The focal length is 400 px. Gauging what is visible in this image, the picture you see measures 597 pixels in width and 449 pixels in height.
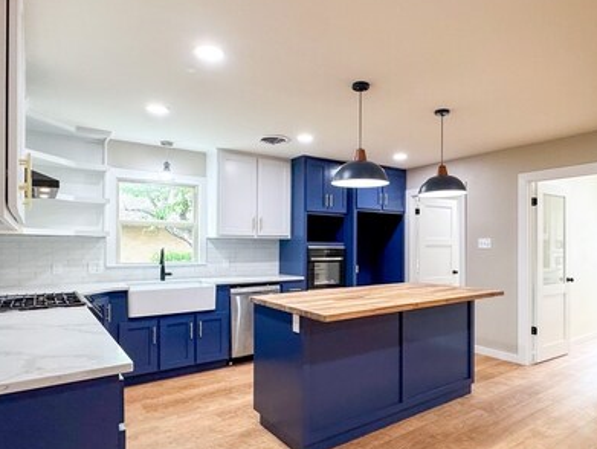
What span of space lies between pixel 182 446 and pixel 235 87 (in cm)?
244

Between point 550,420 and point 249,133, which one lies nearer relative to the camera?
point 550,420

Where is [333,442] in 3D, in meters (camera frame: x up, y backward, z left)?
(-1.42, -2.52, -0.24)

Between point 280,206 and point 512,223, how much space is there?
9.00 feet

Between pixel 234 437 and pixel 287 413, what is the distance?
0.45 metres

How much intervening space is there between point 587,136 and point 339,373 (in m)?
3.36

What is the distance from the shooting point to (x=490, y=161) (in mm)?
4575

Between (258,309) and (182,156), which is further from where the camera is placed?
(182,156)

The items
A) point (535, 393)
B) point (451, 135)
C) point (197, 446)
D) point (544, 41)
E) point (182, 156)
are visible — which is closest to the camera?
point (544, 41)

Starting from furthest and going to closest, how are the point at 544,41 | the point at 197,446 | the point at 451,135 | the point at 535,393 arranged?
1. the point at 451,135
2. the point at 535,393
3. the point at 197,446
4. the point at 544,41

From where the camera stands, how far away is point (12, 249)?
398 cm

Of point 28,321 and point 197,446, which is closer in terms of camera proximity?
point 28,321

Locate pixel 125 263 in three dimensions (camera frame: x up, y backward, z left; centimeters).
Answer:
(-44, -451, 183)

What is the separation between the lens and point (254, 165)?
4.95 meters

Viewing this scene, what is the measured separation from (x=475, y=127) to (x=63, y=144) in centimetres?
393

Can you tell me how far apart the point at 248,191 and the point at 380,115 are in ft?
6.73

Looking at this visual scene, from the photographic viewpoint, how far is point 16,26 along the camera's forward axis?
1.34 meters

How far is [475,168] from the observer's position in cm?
475

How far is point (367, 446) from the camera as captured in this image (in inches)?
98.6

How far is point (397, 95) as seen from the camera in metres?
2.93

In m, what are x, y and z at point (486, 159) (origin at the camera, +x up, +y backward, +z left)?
(0.77, -4.63, -2.26)

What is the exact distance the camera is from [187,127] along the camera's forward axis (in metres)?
3.94

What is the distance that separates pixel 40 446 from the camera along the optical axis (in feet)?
4.08
